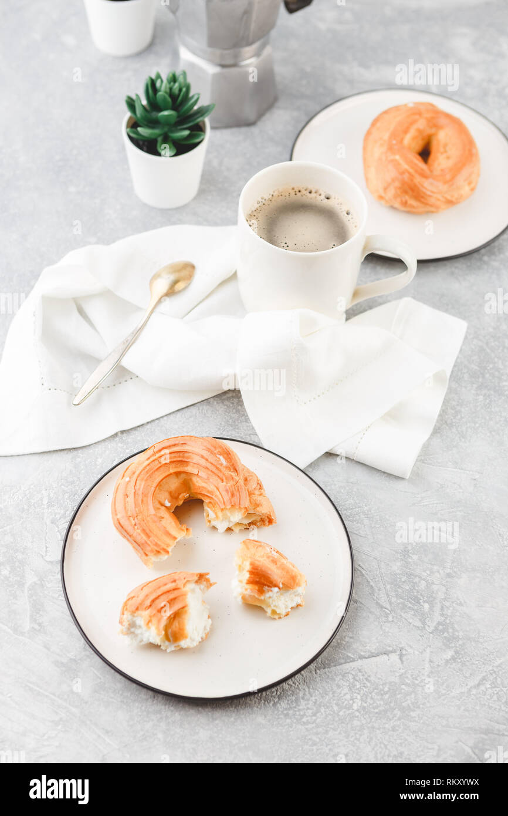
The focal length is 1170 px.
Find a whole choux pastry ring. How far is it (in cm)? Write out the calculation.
Location: (420, 158)
Endpoints: (365, 137), (477, 180)
Size in pixels = √((477 − 365)² + (180 − 137)²) = 120 px
Real size ≈ 10.1 cm
Distance from the camera = focal length × real size / size in pixels = 1170 × 10.1 / 120 = 98.5 cm
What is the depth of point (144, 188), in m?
0.98
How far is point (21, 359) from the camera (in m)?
0.88
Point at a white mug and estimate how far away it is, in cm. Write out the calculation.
Location: (311, 267)
Endpoints: (239, 220), (403, 286)
Size in pixels = √((403 − 239)² + (286 − 220)²) = 177 px
Real size ≈ 13.1 cm
Distance from the camera = focal length × real size / size in pixels = 1170 × 13.1 / 177 = 86.6 cm
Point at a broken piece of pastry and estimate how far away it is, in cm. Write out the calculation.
Location: (183, 484)
Endpoints: (111, 508), (257, 479)
Size in pixels = √((257 − 111)² + (508 − 479)²) = 149 px
Real size ≈ 10.2 cm
Distance from the camera = focal length × real size / size in pixels = 1170 × 10.2 / 149 = 80.1 cm
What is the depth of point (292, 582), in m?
0.77
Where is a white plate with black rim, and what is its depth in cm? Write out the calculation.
Location: (213, 552)
Endpoints: (66, 600), (352, 573)
Size in pixels = √((352 − 66)² + (600 − 573)²) = 287 px
Real size ≈ 19.2 cm
Distance from the camera = focal length × real size / size in pixels = 1170 × 19.2 / 287 = 78.3 cm
